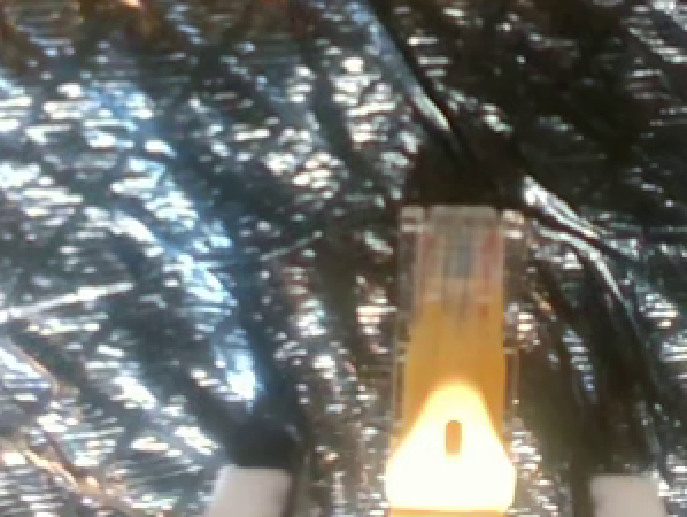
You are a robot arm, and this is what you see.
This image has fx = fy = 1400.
**Question:** The spot at x=508, y=166 — depth? (Unit: centimeters) Tell me briefly.
**Answer:** 13 centimetres, roughly.

**Question:** Find the distance between the spot at x=334, y=492 and the spot at x=639, y=467. (Unit: centimeters) Answer in a sentence.
**Answer:** The distance is about 3 centimetres.

**Question:** Estimate the distance between the camera and the spot at x=575, y=412. (Unit: centimeters) Tell me briefly.
**Answer:** 14 centimetres from the camera.

